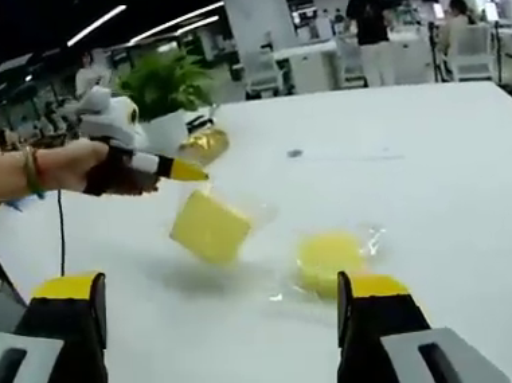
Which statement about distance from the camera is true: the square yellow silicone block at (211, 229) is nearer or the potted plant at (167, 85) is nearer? The square yellow silicone block is nearer.
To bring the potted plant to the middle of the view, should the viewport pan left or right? Left.
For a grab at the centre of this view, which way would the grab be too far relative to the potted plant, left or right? Right.
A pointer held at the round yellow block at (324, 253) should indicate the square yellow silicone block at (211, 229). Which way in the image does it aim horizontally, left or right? Left.
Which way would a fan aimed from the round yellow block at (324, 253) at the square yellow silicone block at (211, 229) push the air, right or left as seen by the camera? Left.
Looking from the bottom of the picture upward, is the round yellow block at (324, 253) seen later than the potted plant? No.
